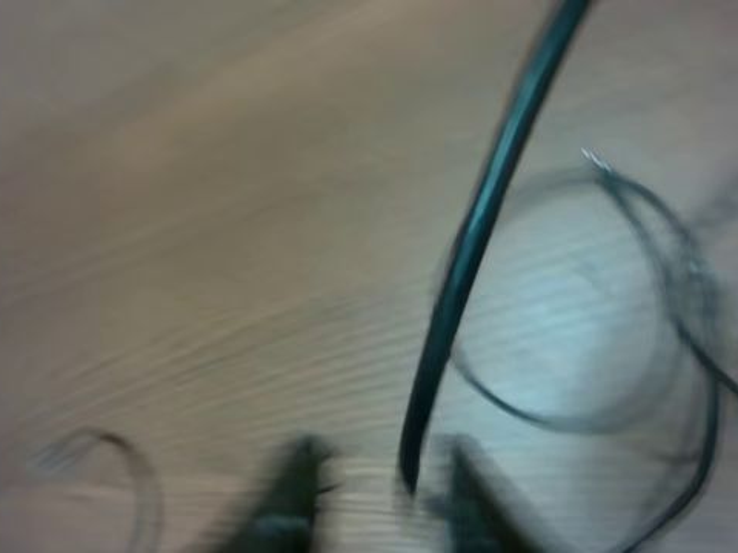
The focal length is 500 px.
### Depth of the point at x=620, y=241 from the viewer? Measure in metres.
0.303

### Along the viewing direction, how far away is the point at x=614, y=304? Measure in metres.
0.300

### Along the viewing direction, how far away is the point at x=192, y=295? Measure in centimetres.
46.1

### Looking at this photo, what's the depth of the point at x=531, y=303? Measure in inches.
12.7

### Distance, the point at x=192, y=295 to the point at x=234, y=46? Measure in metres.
0.234

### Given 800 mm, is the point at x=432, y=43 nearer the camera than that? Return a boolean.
true

